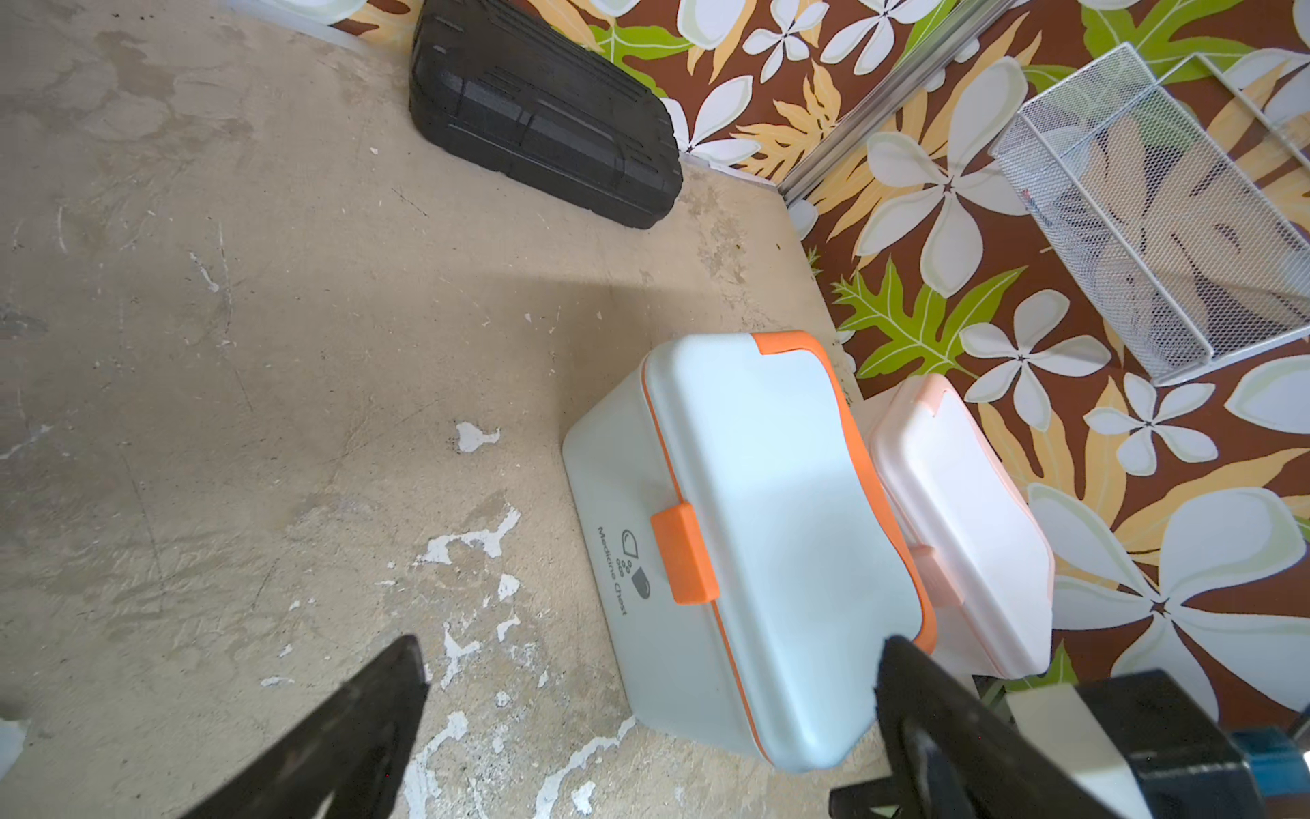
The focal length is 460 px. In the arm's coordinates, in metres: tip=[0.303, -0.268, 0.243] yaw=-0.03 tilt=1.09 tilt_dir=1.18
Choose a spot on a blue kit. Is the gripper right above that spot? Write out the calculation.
Blue kit: at (780, 531)
Spot straight below the gripper: (425, 674)
Offset right in the image ≈ 0.129 m
Offset up in the image ≈ 0.060 m
Image right, in the arm's axes = (cos(yaw), sin(yaw)) = (cos(-0.03), sin(-0.03)) = (1.000, -0.030)
Image up, in the arm's axes = (-sin(yaw), cos(yaw)) = (0.030, 1.000)
Move = offset right · image right + offset up · image up = 0.129 · (1.000, -0.030) + 0.060 · (0.030, 1.000) = (0.131, 0.056) m
Target = tip + move = (0.303, -0.268) + (0.131, 0.056) = (0.434, -0.212) m
Length of the move = √(0.131² + 0.056²) = 0.142 m
Lined up (within 0.02 m)? 0.142 ≥ 0.02, so no
